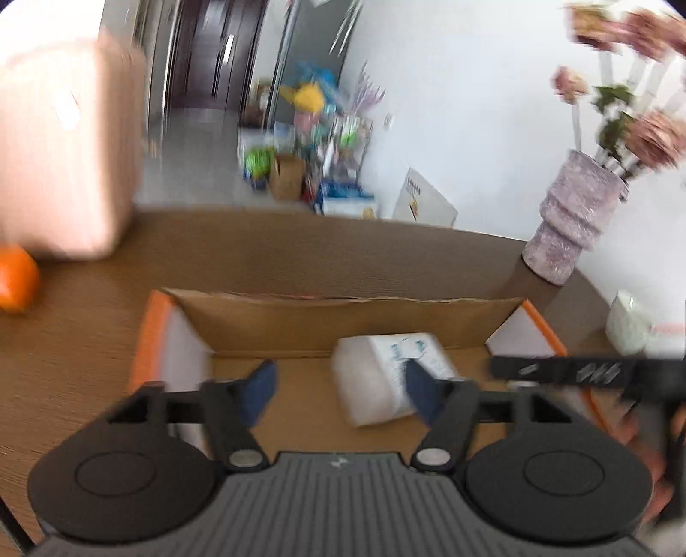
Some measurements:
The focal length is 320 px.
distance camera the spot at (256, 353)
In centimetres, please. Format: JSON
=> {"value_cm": 24.5}
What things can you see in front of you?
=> I can see an open box with a small white item in it, a table, a vase of flowers, a pale pink case, an orange object and a dark door.
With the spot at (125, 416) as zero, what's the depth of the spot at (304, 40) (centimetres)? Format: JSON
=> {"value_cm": 197.5}
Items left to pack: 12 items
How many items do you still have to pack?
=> 12 items
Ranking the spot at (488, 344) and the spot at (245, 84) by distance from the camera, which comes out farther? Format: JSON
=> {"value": "spot at (245, 84)"}
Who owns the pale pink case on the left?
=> I can't tell from the photo.
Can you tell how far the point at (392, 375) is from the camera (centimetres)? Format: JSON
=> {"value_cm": 21.4}
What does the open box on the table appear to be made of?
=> Cardboard
